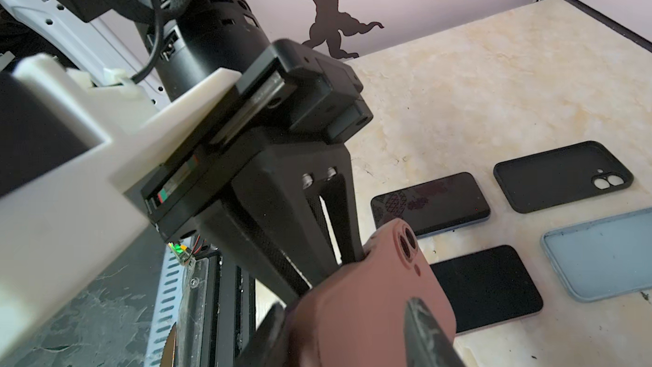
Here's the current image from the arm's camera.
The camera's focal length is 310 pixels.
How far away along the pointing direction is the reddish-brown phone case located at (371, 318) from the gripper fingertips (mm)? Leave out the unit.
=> 12
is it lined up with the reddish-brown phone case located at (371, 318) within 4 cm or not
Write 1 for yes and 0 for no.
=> 1
